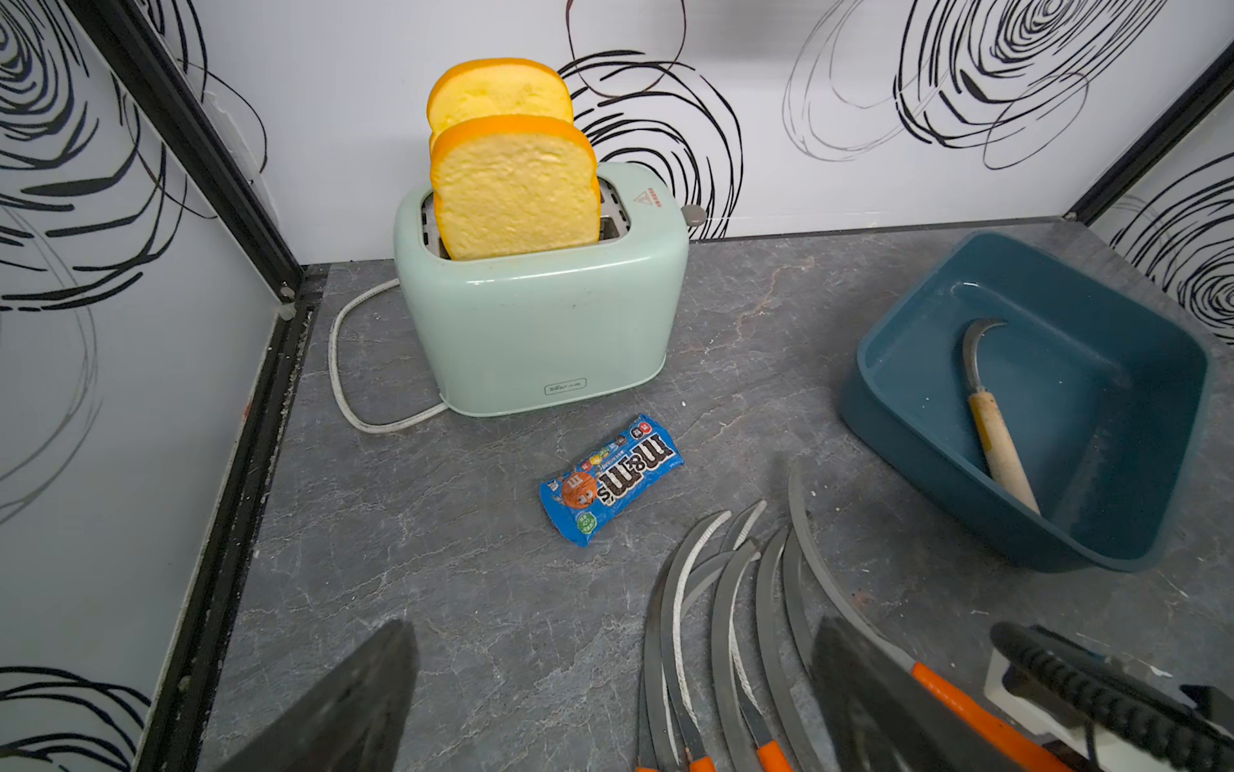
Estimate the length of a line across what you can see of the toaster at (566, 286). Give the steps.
Real size ~ 20.5 cm
Edge pixels: (409, 308), (684, 271)
Size in pixels = sqrt((684 - 409)**2 + (308 - 271)**2) = 277 px
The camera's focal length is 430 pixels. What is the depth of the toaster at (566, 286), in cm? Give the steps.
Depth = focal length * real size / size in pixels = 430 * 20.5 / 277 = 31.8 cm
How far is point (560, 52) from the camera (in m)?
0.44
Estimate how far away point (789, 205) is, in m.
0.61
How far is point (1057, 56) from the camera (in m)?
0.52
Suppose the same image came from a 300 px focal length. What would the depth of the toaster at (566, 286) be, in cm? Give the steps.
Depth = focal length * real size / size in pixels = 300 * 20.5 / 277 = 22.2 cm
